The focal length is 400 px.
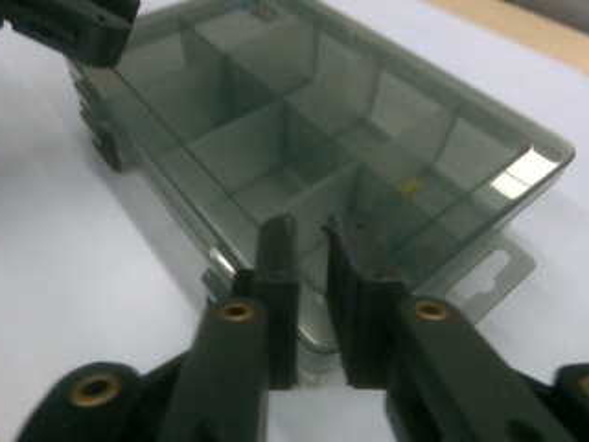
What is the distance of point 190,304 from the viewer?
0.540 ft

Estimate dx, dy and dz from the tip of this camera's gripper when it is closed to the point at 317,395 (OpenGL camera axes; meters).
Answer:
(0.005, -0.057, -0.033)

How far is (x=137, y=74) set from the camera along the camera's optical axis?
0.213m

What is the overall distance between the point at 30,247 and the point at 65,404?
15.6 centimetres

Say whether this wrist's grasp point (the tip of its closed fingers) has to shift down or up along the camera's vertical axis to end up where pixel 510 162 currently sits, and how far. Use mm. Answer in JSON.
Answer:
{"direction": "up", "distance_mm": 30}

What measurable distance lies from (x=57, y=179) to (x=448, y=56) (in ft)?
0.849

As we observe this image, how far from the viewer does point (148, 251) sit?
179mm

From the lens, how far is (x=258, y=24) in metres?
0.240

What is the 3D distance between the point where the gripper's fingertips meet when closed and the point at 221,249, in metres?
0.030

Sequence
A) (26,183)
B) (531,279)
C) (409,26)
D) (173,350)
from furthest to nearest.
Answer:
(409,26), (26,183), (531,279), (173,350)

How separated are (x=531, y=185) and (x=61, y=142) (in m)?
0.232

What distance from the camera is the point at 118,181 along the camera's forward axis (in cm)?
20.3

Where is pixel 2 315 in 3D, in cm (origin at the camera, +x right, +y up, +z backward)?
(-12.0, -3.9, -15.8)

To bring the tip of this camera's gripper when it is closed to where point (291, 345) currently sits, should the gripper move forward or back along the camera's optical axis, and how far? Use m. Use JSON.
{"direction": "back", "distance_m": 0.039}

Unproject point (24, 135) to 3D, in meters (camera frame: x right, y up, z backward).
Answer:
(-0.154, 0.049, -0.220)

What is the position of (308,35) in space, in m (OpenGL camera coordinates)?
(0.008, 0.107, -0.232)

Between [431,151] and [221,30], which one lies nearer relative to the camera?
[431,151]

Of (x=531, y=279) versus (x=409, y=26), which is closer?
(x=531, y=279)

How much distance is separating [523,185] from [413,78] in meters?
0.083

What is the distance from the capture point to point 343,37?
231 millimetres

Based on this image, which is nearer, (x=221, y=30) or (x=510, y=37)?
(x=221, y=30)

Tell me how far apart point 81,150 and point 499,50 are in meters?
0.282

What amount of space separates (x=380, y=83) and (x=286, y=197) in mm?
84

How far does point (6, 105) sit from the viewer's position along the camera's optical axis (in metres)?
0.235

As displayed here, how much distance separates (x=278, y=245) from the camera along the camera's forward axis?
0.088 m

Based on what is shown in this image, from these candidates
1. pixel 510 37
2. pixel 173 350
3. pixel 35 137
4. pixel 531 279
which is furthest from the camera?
pixel 510 37

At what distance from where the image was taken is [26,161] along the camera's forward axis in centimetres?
20.8
